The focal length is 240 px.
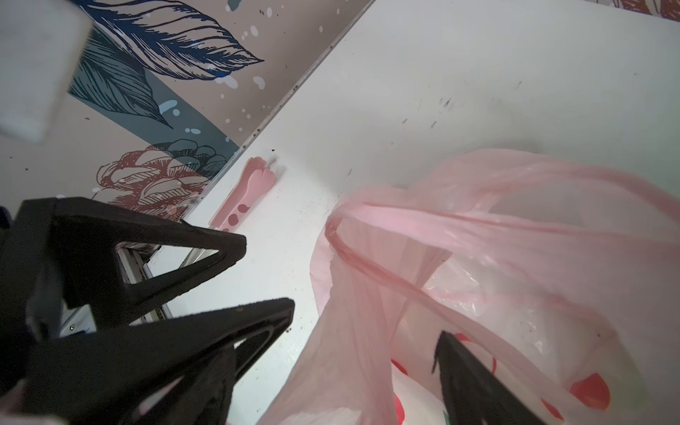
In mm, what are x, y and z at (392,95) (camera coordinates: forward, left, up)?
(371, -84, 165)

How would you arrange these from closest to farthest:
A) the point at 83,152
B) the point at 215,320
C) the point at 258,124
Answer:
the point at 215,320, the point at 83,152, the point at 258,124

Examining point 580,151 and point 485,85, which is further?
point 485,85

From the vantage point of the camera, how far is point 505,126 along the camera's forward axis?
30.6 cm

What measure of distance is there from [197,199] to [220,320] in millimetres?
484

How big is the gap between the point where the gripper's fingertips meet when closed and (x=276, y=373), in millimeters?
257

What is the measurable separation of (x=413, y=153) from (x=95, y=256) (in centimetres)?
32.4

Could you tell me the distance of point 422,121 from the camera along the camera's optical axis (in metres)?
0.343

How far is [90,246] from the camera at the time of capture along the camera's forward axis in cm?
10.1

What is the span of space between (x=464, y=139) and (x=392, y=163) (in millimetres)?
97

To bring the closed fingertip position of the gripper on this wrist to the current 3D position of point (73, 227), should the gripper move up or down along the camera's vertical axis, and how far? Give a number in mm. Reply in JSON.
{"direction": "up", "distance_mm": 44}

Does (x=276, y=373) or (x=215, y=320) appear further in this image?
(x=276, y=373)

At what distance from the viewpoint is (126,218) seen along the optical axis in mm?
109

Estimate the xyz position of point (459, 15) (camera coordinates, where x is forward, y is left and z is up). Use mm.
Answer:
(380, -193, 289)

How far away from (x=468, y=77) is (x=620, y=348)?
0.329 m

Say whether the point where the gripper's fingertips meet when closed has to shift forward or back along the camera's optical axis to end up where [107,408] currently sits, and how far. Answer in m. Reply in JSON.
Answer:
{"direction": "back", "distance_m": 0.041}

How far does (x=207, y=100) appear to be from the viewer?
1.334ft

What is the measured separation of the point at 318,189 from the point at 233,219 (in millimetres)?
135

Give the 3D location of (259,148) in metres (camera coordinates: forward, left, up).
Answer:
(0.418, 0.139, 0.099)

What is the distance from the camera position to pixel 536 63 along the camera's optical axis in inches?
12.59

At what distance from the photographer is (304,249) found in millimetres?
336

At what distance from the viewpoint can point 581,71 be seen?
0.301m

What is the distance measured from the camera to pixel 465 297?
0.855ft

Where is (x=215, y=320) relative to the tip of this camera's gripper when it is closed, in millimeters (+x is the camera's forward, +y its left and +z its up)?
(-12, 42, 14)

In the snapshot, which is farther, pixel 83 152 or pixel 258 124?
pixel 258 124

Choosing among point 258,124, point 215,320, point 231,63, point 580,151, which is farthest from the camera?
point 258,124

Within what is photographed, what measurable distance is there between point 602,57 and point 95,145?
68.0 cm
